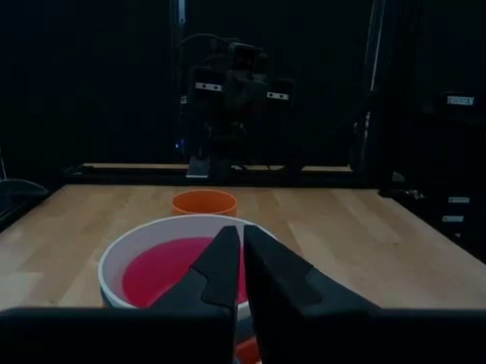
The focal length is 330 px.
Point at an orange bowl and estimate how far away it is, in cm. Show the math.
Position in the image: (197, 201)
Edge pixels: (172, 201), (236, 204)
Apparent size = √((236 - 172)² + (204 - 201)²) = 64 px
Real size ≈ 8.1 cm
Depth = focal length · real size / apparent size = 330 · 8.1 / 64 = 41.8 cm
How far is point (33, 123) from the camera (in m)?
1.054
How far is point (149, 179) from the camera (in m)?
0.751
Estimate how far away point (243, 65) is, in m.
0.578
